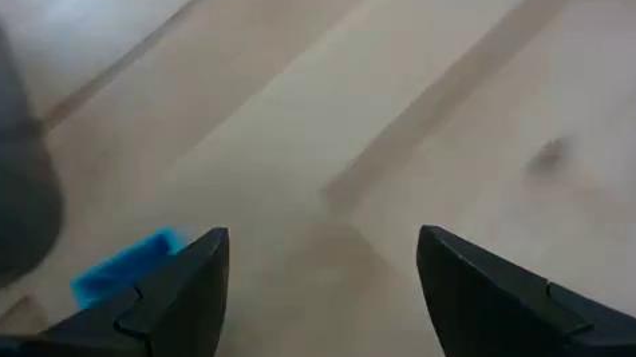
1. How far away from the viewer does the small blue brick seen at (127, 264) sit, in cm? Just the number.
12.9
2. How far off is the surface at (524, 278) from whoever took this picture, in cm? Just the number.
7.9
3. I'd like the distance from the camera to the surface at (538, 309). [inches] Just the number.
2.7
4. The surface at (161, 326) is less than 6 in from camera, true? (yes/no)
yes
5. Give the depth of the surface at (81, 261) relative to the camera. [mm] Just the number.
144
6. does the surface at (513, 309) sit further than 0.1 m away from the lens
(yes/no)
no
